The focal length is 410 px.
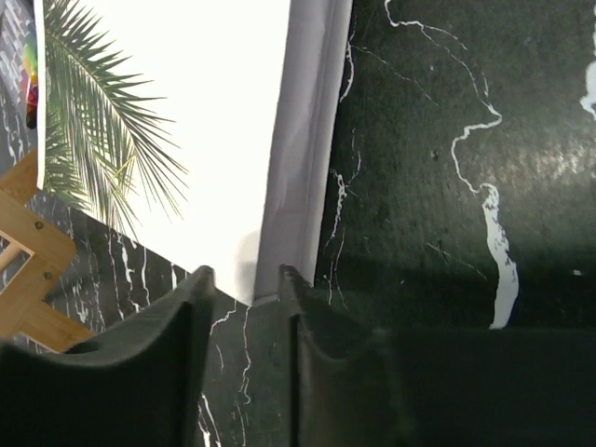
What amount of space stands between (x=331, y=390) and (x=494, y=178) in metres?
0.098

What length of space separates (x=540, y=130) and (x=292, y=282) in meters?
0.087

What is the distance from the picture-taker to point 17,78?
0.420 m

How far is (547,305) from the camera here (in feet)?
0.422

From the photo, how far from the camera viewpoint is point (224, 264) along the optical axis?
167mm

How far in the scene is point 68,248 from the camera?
1.157 feet

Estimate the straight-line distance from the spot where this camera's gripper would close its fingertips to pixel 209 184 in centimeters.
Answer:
4.6

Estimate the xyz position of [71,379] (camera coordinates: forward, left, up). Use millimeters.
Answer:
(46, 27, -19)

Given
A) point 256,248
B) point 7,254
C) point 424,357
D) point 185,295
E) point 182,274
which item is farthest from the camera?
point 7,254

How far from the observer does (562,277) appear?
125mm

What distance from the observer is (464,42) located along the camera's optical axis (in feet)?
0.451

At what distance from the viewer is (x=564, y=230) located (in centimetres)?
12.4

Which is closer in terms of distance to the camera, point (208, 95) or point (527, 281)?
point (527, 281)

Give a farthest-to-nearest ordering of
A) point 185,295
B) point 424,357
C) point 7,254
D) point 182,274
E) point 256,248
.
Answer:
point 7,254
point 182,274
point 256,248
point 185,295
point 424,357

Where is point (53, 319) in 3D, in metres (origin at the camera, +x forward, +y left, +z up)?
(0.329, 0.211, -0.083)

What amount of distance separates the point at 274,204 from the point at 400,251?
0.171 feet

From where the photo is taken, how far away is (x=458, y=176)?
14.2cm

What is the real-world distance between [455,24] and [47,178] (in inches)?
11.73

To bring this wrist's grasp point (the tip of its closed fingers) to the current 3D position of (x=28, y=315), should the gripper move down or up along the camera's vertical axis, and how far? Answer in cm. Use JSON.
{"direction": "down", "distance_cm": 5.8}

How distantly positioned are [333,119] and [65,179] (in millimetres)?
214

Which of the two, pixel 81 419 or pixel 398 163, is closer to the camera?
pixel 81 419

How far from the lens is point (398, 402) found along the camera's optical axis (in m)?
0.046

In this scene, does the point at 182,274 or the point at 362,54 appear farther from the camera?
the point at 182,274

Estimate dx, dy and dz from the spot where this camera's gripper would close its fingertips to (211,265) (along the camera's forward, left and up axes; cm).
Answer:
(2.5, 1.7, 0.1)

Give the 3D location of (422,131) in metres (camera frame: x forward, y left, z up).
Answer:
(0.149, -0.044, 0.033)

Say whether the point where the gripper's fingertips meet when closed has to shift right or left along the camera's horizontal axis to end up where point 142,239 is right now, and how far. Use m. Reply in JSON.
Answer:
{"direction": "left", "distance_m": 0.064}

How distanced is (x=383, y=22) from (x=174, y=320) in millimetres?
131
